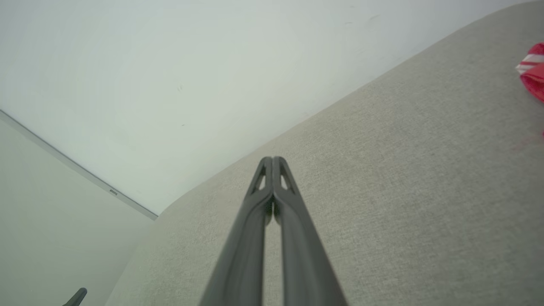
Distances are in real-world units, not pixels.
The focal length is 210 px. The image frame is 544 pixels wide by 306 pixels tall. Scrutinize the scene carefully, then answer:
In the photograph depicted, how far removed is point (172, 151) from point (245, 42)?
1.683 feet

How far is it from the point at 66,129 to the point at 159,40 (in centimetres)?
64.1

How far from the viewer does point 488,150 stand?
0.183 meters

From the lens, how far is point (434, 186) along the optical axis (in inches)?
7.63

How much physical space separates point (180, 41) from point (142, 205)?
896 millimetres

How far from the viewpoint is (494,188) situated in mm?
162

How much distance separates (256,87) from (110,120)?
1.961 feet

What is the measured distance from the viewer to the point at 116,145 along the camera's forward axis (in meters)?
0.852

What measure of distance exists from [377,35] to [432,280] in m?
0.543

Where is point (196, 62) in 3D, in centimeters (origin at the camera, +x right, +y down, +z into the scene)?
(-22.0, -26.4, 60.8)

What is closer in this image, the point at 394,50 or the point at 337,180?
the point at 337,180

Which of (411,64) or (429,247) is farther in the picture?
(411,64)

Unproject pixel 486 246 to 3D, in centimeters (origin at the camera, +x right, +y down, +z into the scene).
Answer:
(16.0, 7.1, 14.4)

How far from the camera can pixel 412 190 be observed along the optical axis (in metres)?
0.204

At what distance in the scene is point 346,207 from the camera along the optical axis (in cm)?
23.8

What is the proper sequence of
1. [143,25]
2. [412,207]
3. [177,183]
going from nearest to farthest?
[412,207], [143,25], [177,183]

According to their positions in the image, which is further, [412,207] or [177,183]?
[177,183]

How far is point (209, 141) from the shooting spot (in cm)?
76.5

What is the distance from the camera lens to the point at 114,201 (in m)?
1.036

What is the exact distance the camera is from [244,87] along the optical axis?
0.630 metres

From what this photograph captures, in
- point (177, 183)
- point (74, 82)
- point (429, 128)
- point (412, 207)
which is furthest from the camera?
point (177, 183)

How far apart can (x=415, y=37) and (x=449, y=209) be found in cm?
50.4

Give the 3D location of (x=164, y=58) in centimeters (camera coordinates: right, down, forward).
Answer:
(-32.1, -28.0, 61.5)
